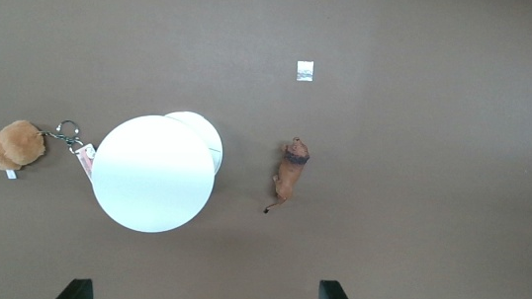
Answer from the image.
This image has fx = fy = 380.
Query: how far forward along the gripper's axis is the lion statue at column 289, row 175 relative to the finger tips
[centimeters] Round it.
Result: 39
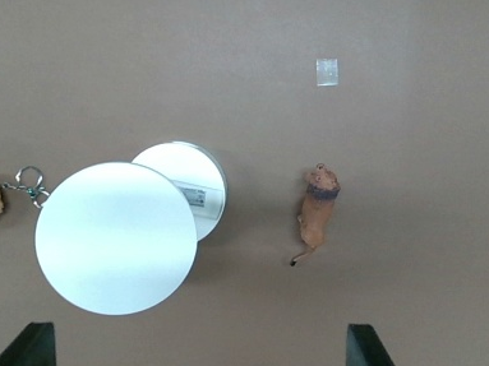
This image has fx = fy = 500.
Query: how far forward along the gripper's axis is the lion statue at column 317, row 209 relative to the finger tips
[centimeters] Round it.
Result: 36
